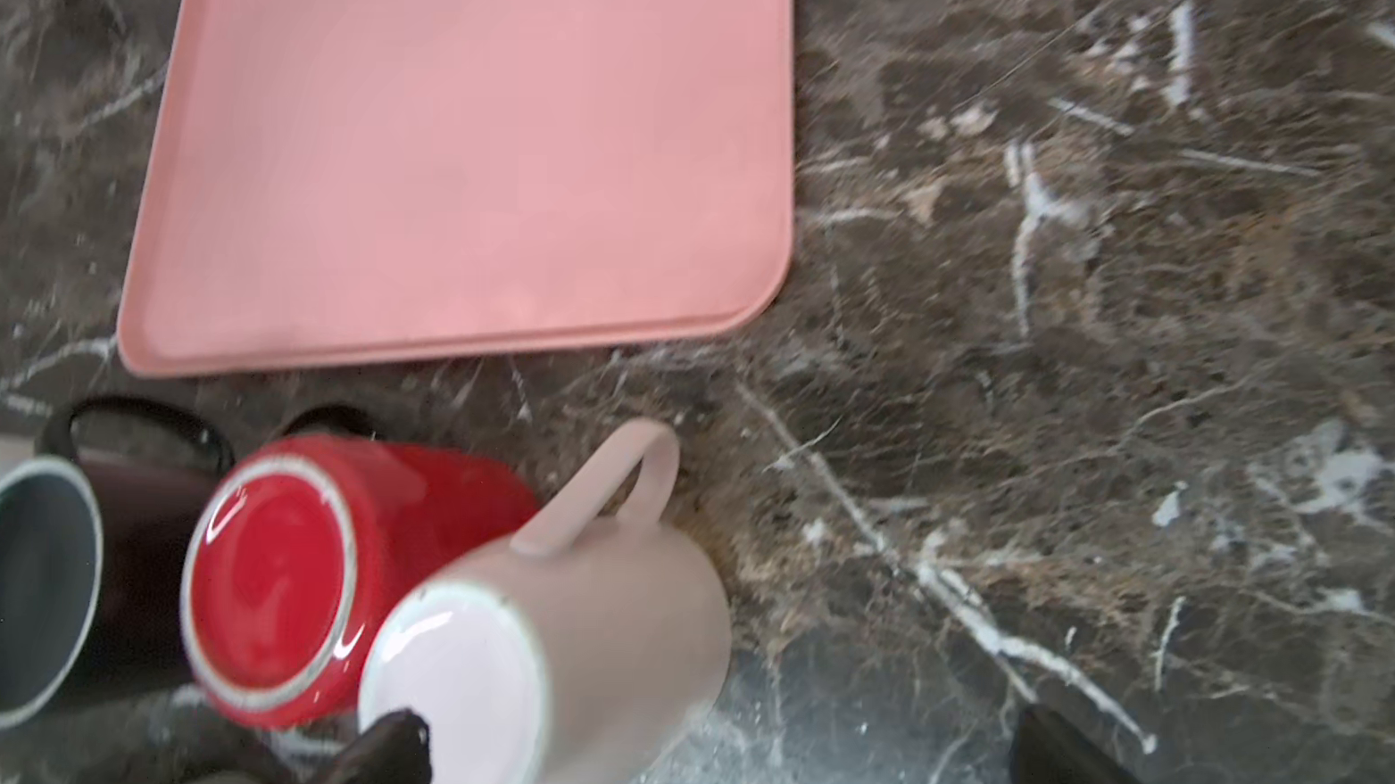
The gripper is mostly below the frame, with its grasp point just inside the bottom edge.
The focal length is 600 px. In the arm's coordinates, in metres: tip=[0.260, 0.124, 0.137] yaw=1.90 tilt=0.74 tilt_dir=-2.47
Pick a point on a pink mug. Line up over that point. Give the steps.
Pink mug: at (606, 608)
Going straight down, the gripper lands at: (823, 633)
Error right in the picture ≈ -0.046 m
Error up in the picture ≈ 0.013 m
Picture right, in the arm's axes = (cos(yaw), sin(yaw)) = (cos(1.90), sin(1.90)) = (-0.323, 0.946)
Picture up, in the arm's axes = (-sin(yaw), cos(yaw)) = (-0.946, -0.323)
Move = error right × picture right + error up × picture up = -0.046 × (-0.323, 0.946) + 0.013 × (-0.946, -0.323) = (0.003, -0.048) m
New position = tip + move = (0.260, 0.124) + (0.003, -0.048) = (0.263, 0.076) m
Distance to move = √(0.003² + (-0.048)²) = 0.048 m
Lined up before moving (within 0.02 m)? 0.048 ≥ 0.02, so no
